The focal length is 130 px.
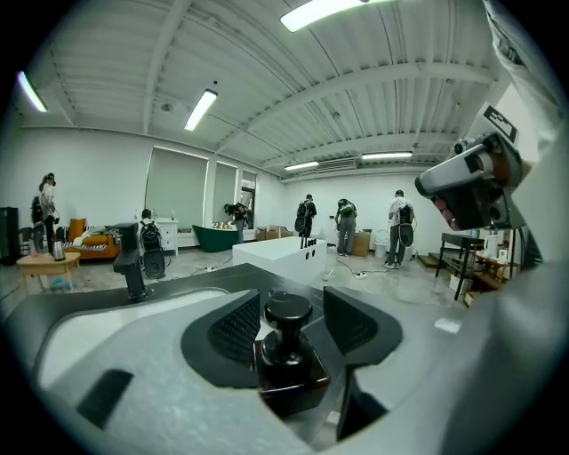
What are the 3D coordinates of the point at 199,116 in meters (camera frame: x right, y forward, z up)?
(-1.483, 1.606, 1.797)

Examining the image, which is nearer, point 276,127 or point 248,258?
point 248,258

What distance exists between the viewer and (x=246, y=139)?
3.05 meters

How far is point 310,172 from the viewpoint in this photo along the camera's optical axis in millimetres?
4804

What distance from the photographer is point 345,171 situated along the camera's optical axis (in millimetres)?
3967

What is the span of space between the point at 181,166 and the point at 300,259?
379.1 centimetres

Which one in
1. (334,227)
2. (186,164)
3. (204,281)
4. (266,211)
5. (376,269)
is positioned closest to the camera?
(204,281)

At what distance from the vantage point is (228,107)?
1.84 meters

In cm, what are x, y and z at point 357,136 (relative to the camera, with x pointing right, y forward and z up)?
(157.9, 256.2, 205.2)

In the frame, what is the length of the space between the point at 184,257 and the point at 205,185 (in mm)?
2104

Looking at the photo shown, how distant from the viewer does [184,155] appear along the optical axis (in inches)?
111.31

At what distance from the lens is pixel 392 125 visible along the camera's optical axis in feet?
6.27

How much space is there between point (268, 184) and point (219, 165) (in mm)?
2158

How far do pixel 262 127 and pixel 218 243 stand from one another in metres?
2.96

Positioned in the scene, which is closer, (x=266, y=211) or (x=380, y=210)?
(x=380, y=210)

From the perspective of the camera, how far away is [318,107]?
73.56 inches

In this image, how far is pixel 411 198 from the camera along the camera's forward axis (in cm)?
315.7
